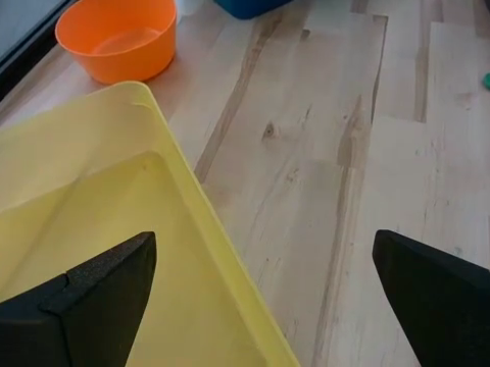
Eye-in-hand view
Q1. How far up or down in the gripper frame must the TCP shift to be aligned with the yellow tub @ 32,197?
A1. 44 millimetres down

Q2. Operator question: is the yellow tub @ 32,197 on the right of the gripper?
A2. nope

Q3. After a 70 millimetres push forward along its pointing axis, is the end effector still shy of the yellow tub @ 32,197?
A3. yep

